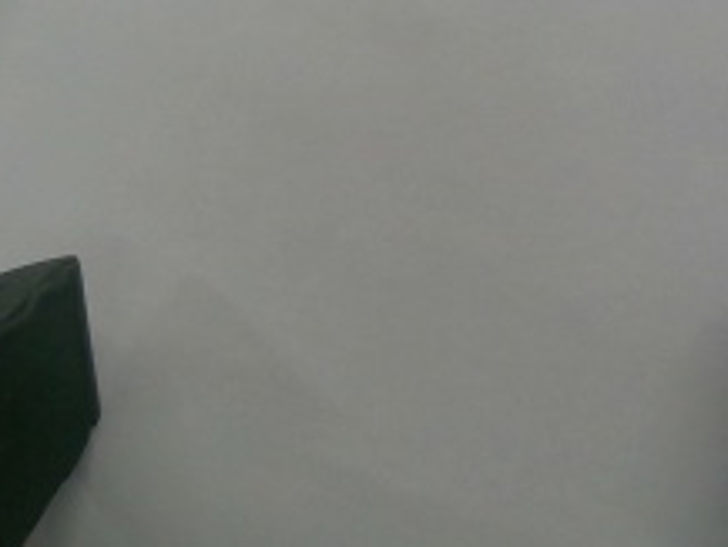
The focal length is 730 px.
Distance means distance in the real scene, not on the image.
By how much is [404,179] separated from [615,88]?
0.034 m

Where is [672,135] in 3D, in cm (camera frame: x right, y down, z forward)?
(4.3, -1.9, 10.0)

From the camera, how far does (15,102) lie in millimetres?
113

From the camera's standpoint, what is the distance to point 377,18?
11.5 cm

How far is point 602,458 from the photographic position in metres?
0.090

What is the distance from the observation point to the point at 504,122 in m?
0.101

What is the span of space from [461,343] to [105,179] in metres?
0.053

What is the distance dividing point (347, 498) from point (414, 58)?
63mm

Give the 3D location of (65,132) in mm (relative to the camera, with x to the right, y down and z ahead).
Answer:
(-42, -20, 103)

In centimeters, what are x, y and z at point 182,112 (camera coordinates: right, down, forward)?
(-2.6, -2.3, 10.4)

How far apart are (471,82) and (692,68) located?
3.3cm

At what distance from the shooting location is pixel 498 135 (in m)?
0.100

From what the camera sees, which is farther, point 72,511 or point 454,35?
point 454,35

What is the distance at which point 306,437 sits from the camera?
9.7 cm

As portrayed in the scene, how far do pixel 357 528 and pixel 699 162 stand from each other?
6.7cm

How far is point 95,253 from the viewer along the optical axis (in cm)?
9.6

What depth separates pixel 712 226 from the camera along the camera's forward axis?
0.094 metres

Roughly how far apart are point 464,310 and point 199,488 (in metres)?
0.043

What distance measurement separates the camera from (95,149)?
0.102m
